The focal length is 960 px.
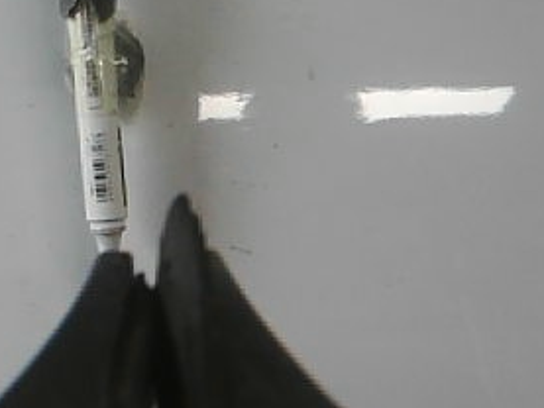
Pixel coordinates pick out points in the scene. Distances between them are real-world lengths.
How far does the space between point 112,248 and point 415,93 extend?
0.13 metres

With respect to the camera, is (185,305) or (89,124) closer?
(185,305)

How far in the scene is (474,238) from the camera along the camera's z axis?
1.198 ft

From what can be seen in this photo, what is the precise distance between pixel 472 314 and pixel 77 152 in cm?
15.4

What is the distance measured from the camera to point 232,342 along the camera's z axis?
9.8cm

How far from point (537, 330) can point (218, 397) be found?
299 millimetres

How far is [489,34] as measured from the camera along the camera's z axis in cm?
36.8

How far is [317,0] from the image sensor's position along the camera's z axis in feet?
1.18

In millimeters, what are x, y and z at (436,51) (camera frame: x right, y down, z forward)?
(61, -57, 365)

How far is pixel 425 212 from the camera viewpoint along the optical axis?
0.36 m

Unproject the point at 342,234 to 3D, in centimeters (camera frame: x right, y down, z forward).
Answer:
(2.5, 1.1, 35.9)

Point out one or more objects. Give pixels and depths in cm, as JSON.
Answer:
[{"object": "marker", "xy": [95, 95], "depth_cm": 31.9}]

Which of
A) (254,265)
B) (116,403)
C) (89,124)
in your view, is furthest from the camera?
(254,265)

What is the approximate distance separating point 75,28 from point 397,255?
14.3 cm

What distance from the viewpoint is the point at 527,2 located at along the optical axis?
1.213 feet

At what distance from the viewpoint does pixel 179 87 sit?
35.3 centimetres

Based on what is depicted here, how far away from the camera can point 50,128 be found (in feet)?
1.14

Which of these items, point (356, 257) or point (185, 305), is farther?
point (356, 257)
